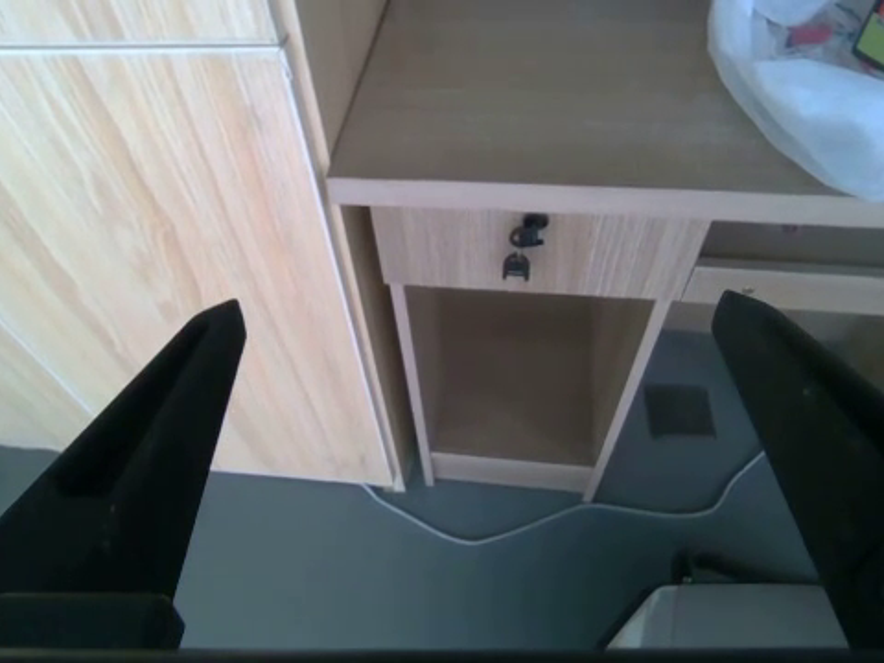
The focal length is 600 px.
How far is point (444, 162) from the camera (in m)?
0.518
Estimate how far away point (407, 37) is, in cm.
62.7
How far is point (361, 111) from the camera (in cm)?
55.9
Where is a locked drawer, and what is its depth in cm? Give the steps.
Location: (560, 255)
Endpoints: (378, 248), (695, 259)
Span in pixels = √((695 - 378)² + (259 - 248)²) = 317 px
Real span ≈ 29.7 cm
Depth = focal length × real span / span in pixels = 600 × 29.7 / 317 = 56.2 cm
